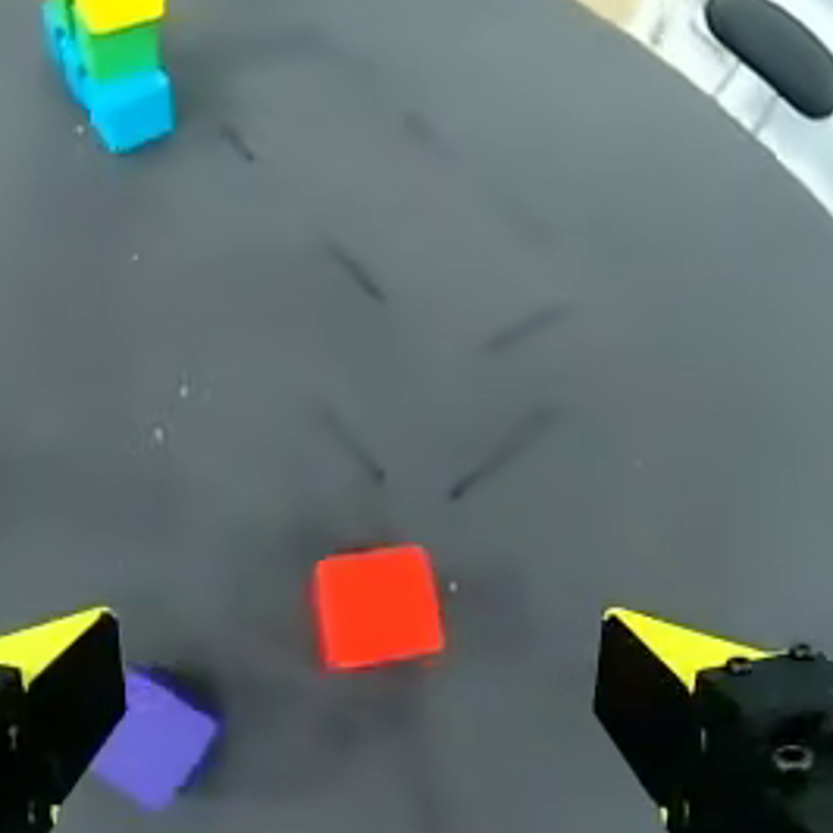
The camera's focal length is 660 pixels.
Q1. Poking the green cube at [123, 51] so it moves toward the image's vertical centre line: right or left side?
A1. left

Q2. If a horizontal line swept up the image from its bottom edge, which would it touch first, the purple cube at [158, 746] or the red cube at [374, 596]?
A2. the purple cube

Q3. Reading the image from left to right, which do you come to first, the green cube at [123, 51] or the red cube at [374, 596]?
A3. the green cube

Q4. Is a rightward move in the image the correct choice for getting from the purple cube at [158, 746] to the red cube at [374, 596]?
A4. yes

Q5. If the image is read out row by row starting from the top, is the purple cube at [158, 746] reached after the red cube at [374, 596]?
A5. yes

